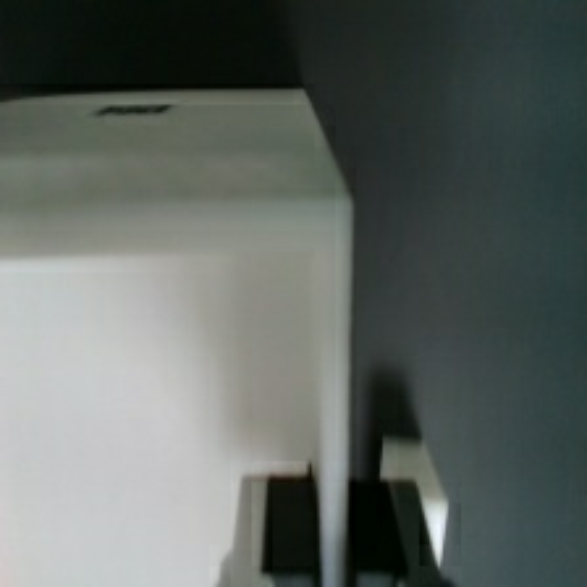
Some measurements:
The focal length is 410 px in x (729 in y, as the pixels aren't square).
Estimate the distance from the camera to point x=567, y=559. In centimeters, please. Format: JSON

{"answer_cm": 22.2}

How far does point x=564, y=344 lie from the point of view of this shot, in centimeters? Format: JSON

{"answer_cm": 19.9}

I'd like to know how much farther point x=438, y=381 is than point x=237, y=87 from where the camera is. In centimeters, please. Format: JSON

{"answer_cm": 2.9}

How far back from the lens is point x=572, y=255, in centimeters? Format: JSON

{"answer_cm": 19.1}

